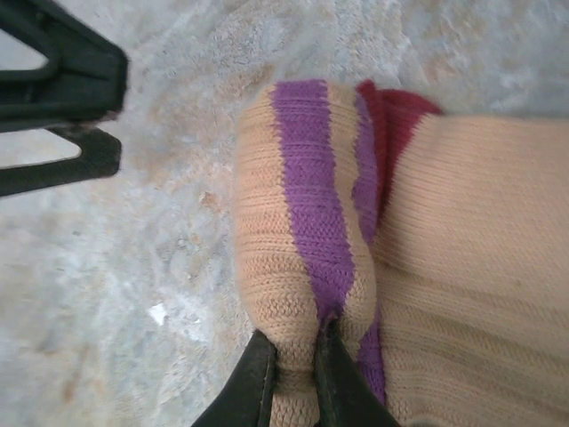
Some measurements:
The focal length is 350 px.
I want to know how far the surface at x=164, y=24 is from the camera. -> The surface at x=164, y=24 sits about 22.9 centimetres away.
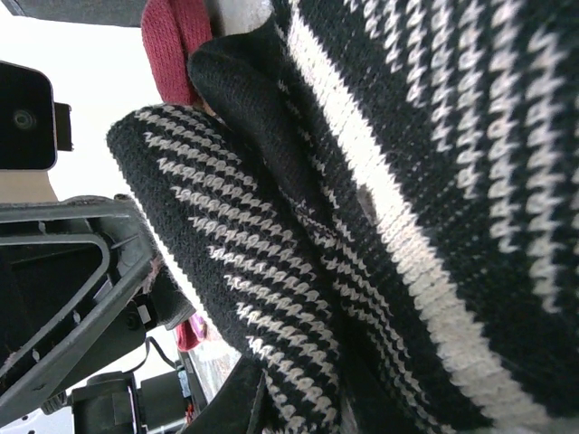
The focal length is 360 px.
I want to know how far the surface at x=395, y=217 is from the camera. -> The surface at x=395, y=217 sits about 6.7 centimetres away.
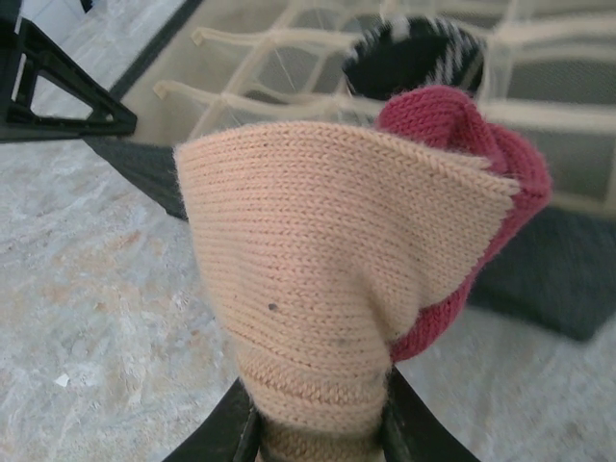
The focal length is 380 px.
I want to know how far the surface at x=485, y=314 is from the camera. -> The surface at x=485, y=314 sits about 21.4 centimetres away.
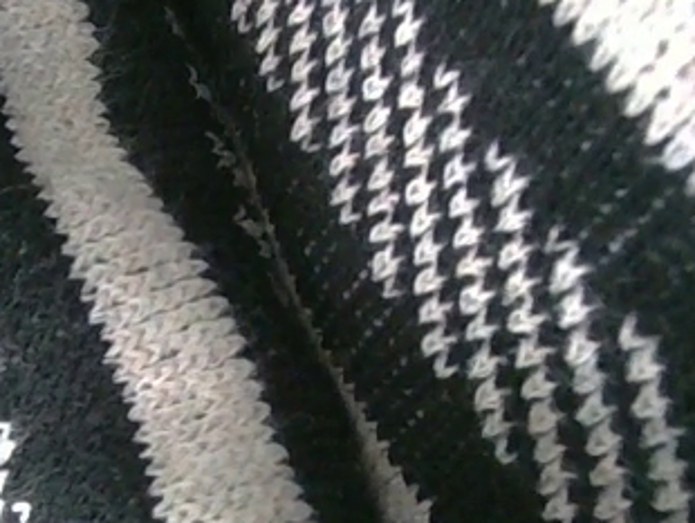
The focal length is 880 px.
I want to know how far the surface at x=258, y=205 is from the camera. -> The surface at x=258, y=205 sits about 8.9 centimetres away.
